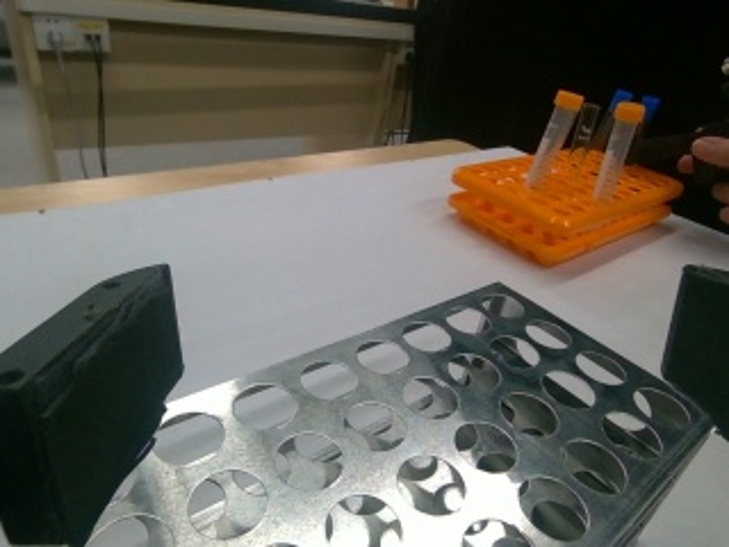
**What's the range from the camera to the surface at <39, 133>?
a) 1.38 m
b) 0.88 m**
a)

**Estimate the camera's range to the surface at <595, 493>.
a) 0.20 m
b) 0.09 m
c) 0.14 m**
c)

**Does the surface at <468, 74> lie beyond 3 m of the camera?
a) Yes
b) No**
b)

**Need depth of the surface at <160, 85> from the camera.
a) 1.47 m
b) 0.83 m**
a)

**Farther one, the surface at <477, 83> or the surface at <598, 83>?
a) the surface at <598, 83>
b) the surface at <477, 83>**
b)

